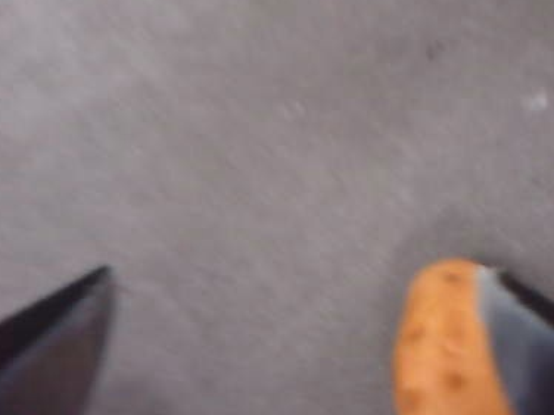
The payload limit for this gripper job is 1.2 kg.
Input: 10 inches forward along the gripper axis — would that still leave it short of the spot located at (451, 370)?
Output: no
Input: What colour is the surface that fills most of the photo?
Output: The surface is a dull grey.
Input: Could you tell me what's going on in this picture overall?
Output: This is a blurry close-up of a mostly bare, plain surface with a few faint marks on it. A dark pointed shape pokes in at the lower left, and a rounded orange shape with darker spots sits at the lower right beside a dark and greyish part.
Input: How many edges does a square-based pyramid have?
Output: Eight edges
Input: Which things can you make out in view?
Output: I can see a plain surface, a dark pointed shape at the lower left, and a rounded, spotted orange shape next to a dark and greyish part at the lower right.
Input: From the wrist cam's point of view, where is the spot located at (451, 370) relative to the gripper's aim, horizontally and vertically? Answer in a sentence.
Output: Getting the TCP in line with the spot located at (451, 370) takes 2.4 inches to the right and 4.4 inches down.
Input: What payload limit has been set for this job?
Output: The payload limit is 1.2 kg.
